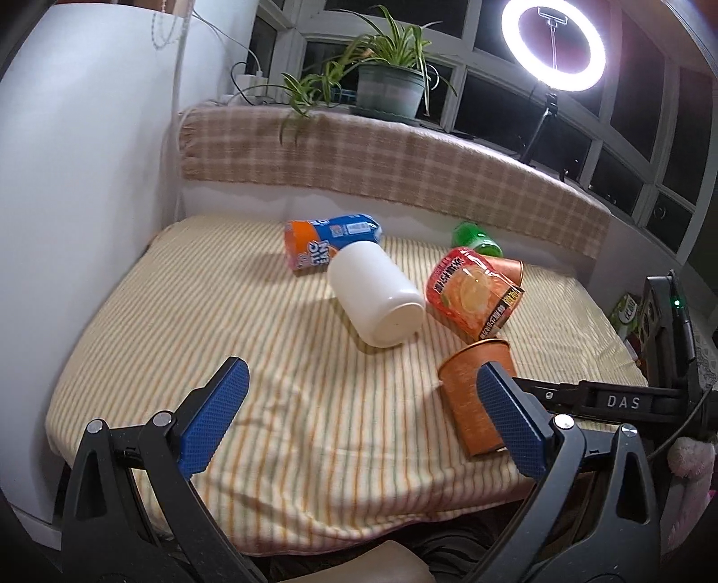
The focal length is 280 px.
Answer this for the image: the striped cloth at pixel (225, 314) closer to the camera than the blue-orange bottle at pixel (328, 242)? Yes
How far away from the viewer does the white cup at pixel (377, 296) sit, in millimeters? 246 millimeters
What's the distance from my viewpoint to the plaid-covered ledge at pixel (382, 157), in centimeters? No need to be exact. 42 centimeters
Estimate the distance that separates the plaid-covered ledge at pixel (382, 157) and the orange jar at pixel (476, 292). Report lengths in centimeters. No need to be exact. 27 centimeters
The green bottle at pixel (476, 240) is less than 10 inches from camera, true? No
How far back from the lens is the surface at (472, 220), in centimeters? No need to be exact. 48 centimeters
